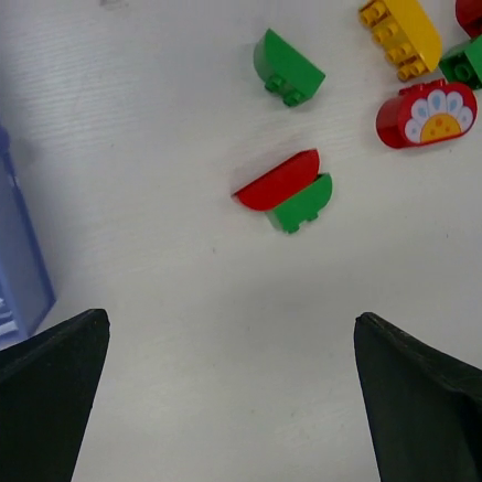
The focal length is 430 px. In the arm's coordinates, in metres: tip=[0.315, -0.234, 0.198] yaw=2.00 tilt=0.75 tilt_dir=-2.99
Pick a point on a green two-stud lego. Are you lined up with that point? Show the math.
Green two-stud lego: at (472, 63)
Going straight down, the gripper lands at: (178, 257)
Gap right in the image: about 0.201 m
Gap up in the image: about 0.136 m
Image right, in the arm's axes = (cos(yaw), sin(yaw)) = (cos(2.00), sin(2.00)) = (-0.416, 0.909)
Image up, in the arm's axes = (-sin(yaw), cos(yaw)) = (-0.909, -0.416)
Move = gap right * image right + gap up * image up = 0.201 * (-0.416, 0.909) + 0.136 * (-0.909, -0.416) = (-0.207, 0.126) m
Target = tip + move = (0.315, -0.234) + (-0.207, 0.126) = (0.108, -0.108) m
Distance to move = sqrt((-0.207)^2 + 0.126^2) = 0.242 m
Lined up (within 0.02 m)? 0.242 >= 0.02, so no
